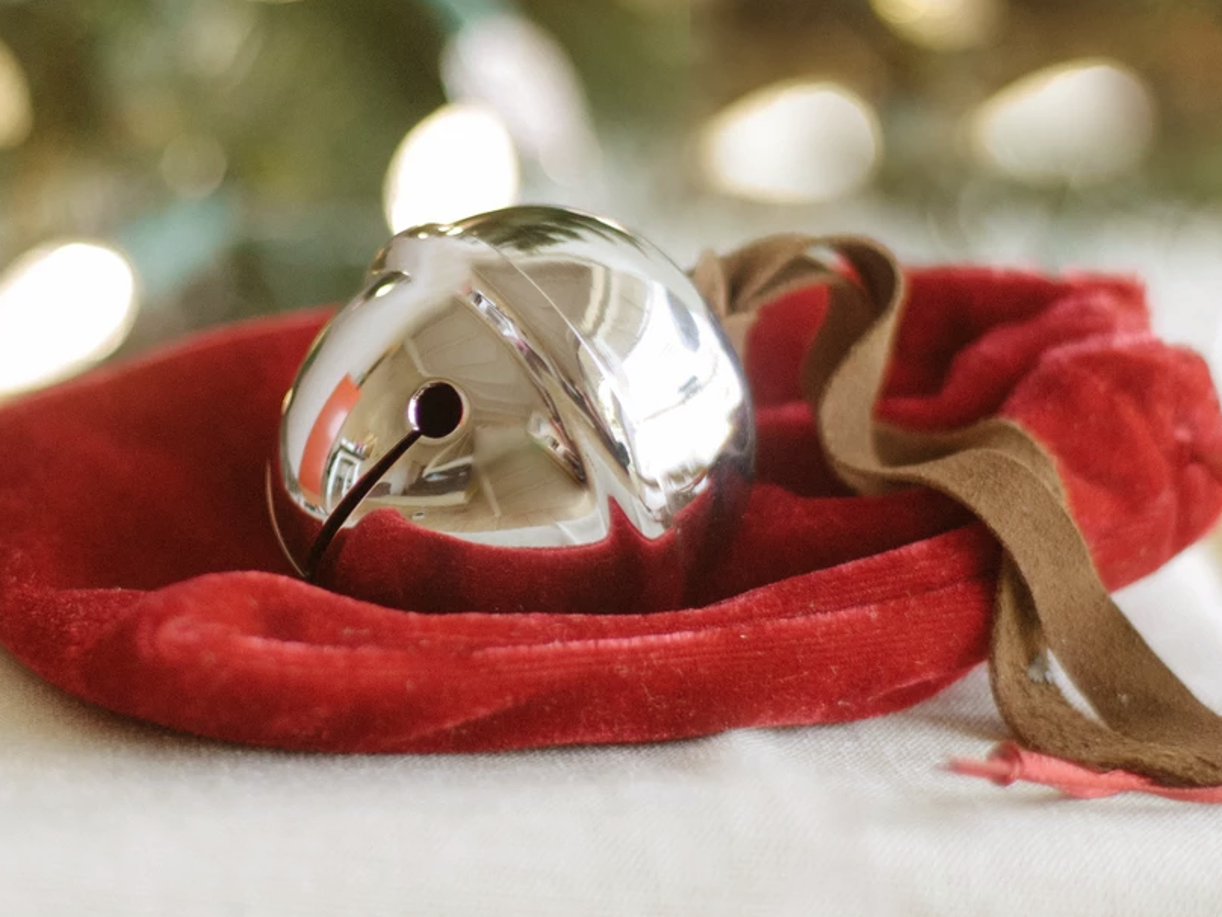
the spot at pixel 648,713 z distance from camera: 0.25 metres.
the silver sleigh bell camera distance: 0.25 metres.
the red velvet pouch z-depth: 0.25 metres.
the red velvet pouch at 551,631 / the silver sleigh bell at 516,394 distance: 0.03 metres.
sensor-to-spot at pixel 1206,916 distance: 0.23 metres.
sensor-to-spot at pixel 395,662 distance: 0.24 metres.
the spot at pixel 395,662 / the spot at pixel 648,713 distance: 0.03 metres.
